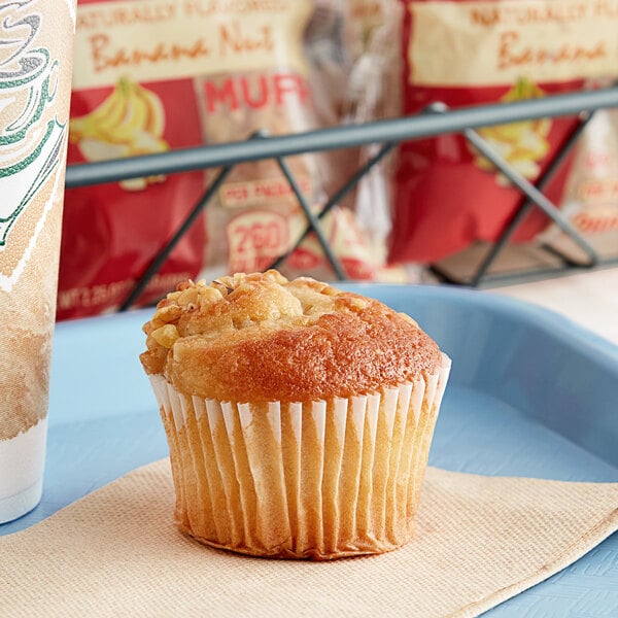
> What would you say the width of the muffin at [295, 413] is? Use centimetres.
That'd be about 7.1 cm.
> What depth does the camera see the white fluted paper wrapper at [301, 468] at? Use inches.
The white fluted paper wrapper at [301, 468] sits about 14.2 in away.
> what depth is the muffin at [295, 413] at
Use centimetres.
35.5 cm or so.
